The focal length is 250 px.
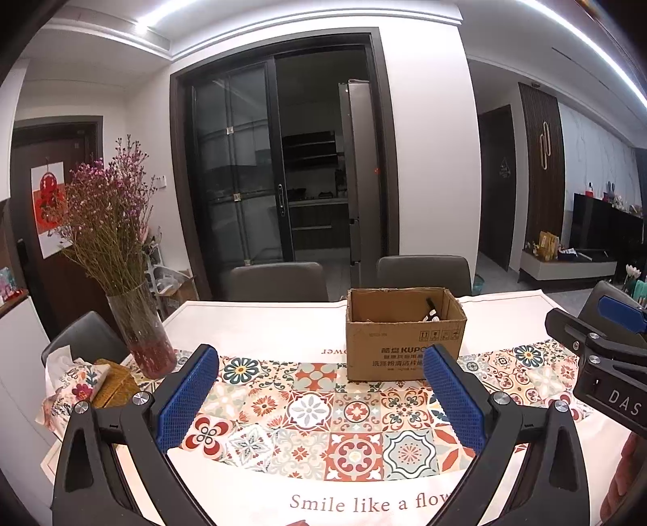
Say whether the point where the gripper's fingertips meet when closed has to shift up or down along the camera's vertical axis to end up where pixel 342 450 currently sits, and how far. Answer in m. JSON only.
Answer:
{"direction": "down", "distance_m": 0.257}

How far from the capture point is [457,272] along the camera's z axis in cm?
81.4

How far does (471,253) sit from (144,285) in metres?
1.78

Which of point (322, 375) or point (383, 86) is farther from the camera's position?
point (383, 86)

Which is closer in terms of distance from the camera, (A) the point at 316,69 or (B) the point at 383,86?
(B) the point at 383,86

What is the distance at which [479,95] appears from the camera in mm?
2258

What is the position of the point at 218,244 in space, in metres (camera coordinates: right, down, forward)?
(-0.795, -0.240, 1.824)

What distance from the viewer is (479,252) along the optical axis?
3222mm

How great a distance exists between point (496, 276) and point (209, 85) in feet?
11.28

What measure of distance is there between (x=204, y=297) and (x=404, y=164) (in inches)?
71.04

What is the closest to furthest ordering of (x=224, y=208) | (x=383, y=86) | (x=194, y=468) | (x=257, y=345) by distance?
(x=194, y=468)
(x=257, y=345)
(x=383, y=86)
(x=224, y=208)

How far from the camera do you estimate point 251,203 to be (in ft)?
5.45

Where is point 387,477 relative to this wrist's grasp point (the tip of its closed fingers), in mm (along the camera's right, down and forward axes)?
(102, 276, 148)

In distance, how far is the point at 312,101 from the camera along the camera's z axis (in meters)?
2.92

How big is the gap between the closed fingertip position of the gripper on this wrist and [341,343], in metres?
0.51

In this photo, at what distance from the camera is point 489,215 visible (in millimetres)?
2906

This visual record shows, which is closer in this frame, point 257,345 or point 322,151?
point 257,345

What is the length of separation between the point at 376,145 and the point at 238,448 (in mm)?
1730

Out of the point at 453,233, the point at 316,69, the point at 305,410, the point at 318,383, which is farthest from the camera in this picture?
the point at 316,69

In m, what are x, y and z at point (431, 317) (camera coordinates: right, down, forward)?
(0.255, 0.096, 0.527)

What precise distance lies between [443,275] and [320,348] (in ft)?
1.73

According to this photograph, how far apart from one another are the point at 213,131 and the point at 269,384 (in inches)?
68.42

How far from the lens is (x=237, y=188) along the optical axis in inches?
64.11

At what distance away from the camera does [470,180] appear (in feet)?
4.29

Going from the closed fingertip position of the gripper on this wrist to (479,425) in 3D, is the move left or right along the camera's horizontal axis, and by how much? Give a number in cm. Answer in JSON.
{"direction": "right", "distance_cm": 5.4}

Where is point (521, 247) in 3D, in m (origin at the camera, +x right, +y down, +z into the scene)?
(2.296, -0.323, 2.143)

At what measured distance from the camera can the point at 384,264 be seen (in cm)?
85.6
